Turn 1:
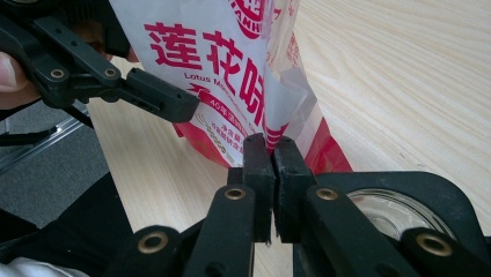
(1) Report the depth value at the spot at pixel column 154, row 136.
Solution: Approx. 26.1 cm.
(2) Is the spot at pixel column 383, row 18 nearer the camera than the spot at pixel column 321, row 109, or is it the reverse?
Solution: The spot at pixel column 321, row 109.
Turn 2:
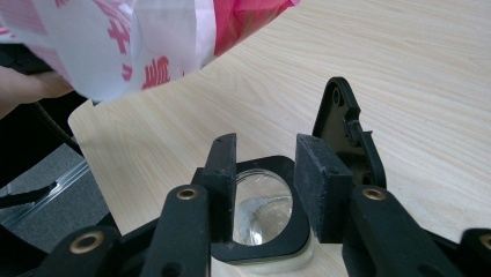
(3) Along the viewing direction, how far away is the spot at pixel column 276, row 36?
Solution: Approx. 41.4 cm.
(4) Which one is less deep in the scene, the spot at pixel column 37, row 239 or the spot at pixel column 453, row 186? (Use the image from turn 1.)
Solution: The spot at pixel column 453, row 186.
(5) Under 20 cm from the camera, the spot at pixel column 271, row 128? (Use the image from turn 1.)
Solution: Yes.
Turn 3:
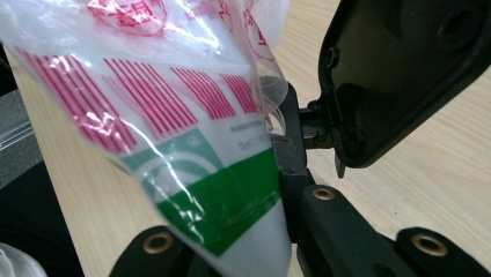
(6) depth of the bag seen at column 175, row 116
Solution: Approx. 5.6 cm.
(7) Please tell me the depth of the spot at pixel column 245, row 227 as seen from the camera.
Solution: Approx. 6.5 cm.
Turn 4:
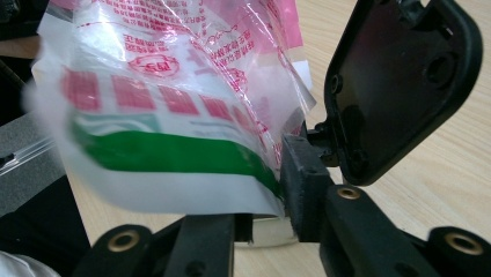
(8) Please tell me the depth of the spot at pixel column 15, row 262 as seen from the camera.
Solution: Approx. 24.3 cm.
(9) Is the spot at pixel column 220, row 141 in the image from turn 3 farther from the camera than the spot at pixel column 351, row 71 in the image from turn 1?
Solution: No.
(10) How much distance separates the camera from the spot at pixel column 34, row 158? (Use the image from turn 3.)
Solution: Approx. 99.5 cm.
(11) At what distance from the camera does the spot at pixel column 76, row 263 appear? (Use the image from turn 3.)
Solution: Approx. 25.9 cm.
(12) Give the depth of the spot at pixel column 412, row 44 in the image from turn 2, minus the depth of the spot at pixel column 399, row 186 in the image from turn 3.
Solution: 13.6 cm.
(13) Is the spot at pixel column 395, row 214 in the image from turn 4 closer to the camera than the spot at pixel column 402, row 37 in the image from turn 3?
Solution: No.
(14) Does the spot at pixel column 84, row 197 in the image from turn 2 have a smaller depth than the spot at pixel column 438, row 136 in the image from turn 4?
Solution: No.
